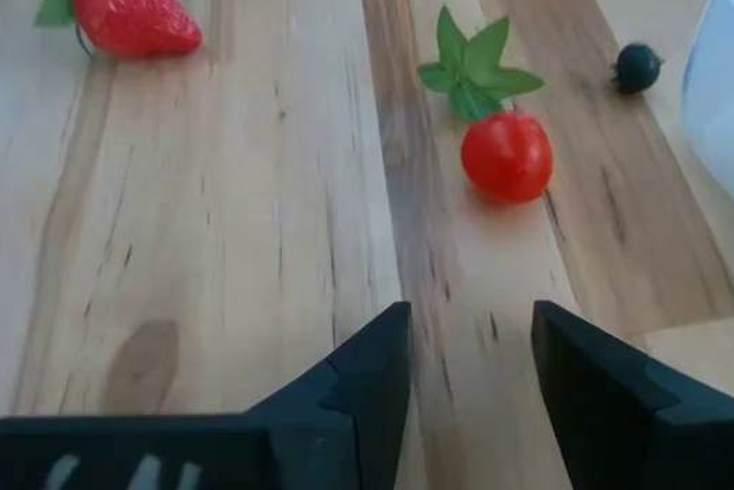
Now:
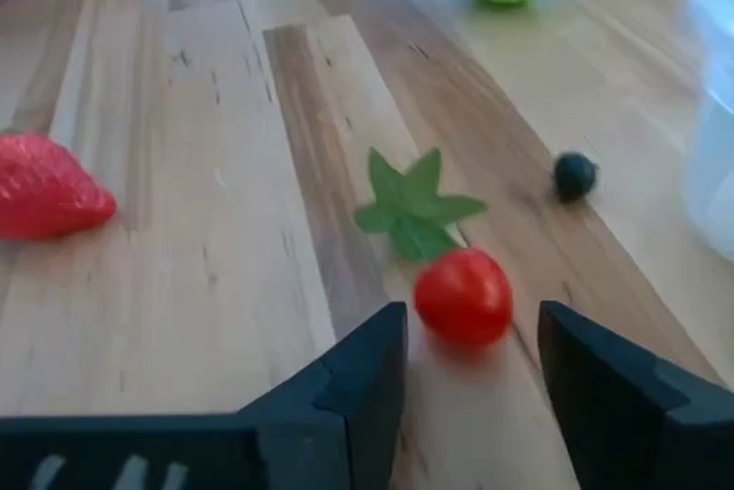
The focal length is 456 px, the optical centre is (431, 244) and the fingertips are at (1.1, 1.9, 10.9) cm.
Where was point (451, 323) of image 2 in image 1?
[492, 177]
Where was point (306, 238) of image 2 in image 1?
[369, 90]
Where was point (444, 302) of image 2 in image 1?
[488, 157]
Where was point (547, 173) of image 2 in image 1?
[609, 62]
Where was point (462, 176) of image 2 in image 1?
[525, 53]
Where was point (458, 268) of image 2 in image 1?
[506, 129]
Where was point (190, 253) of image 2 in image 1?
[264, 89]
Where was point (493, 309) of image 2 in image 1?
[532, 172]
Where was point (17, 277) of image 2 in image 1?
[117, 87]
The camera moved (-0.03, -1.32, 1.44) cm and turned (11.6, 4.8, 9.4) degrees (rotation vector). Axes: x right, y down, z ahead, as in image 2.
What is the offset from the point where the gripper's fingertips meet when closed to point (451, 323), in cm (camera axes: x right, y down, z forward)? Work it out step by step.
Match in image 1: (492, 177)
Lens distortion: small
With the camera's turn undone = (492, 177) rotated by (-11.6, -4.8, -9.4) degrees = (449, 264)
Shift in y = 264 - 323 = -59 px
Pixels from centre = 264 - 244 = 20 px
Depth = (focal length * move down - pixels from centre * move ahead) / shift = (456 * (-1.32) - 20 * 1.44) / (-59) = (-601.92 - 28.8) / (-59) = -630.72 / (-59) = 10.7 cm
Right of the camera = (x - centre x) * depth / focal length = (451 - 431) * 10.7 / 456 = 0.5 cm
Down from the camera = (y - centre y) * depth / focal length = (323 - 244) * 10.7 / 456 = 1.9 cm
Offset = (right, down, depth) - fingertips = (0.5, 1.9, 10.7) - (1.1, 1.9, 10.9) = (-0.6, 0.0, -0.2) cm
Between the fingers? yes
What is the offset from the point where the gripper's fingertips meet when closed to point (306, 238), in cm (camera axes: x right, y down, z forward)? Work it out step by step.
Match in image 1: (369, 90)
Lens distortion: small
With the camera's turn undone = (369, 90) rotated by (-11.6, -4.8, -9.4) degrees = (317, 200)
Shift in y = 200 - 238 = -38 px
Pixels from centre = 200 - 244 = -44 px
Depth = (focal length * move down - pixels from centre * move ahead) / shift = (456 * (-1.32) - (-44) * 1.44) / (-38) = (-601.92 - (-63.36)) / (-38) = -538.56 / (-38) = 14.2 cm
Right of the camera = (x - centre x) * depth / focal length = (306 - 431) * 14.2 / 456 = -3.9 cm
Down from the camera = (y - centre y) * depth / focal length = (238 - 244) * 14.2 / 456 = -0.2 cm
Offset = (right, down, depth) - fingertips = (-3.9, -0.2, 14.2) - (1.1, 1.9, 10.9) = (-5.0, -2.1, 3.3) cm
Between the fingers? no
